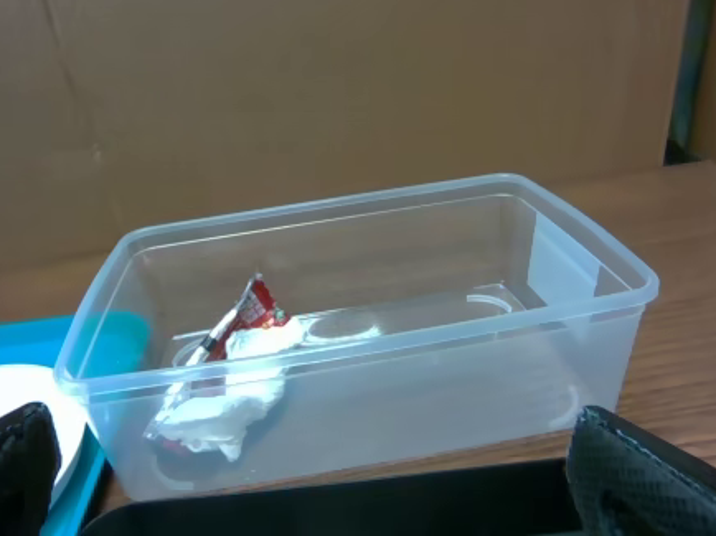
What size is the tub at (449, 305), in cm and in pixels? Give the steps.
Actual size ≈ 29.8 cm
Opposite edges: (56, 378), (657, 285)
Apparent size = √((657 - 56)² + (378 - 285)²) = 608 px
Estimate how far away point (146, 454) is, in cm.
28.3
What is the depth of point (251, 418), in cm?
27.5
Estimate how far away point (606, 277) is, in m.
0.308
